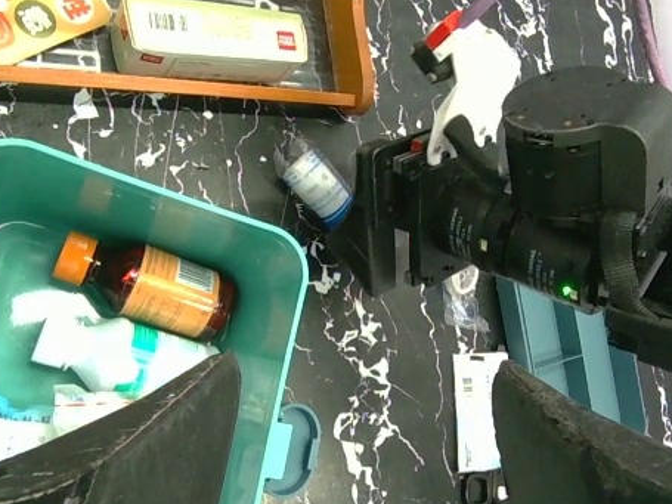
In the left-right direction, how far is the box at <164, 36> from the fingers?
With respect to the gripper tips, the lateral displacement of the box at <164, 36> is 4.7 inches left.
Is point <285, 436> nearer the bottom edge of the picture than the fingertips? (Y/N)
Y.
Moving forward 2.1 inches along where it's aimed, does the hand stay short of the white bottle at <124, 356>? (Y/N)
Y
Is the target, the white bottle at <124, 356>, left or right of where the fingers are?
Compared with the jaws, the white bottle at <124, 356> is off to the left.
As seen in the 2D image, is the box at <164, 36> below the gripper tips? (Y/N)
N.
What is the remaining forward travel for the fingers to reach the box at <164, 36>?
The approach depth from the fingertips to the box at <164, 36> is about 10.0 inches.
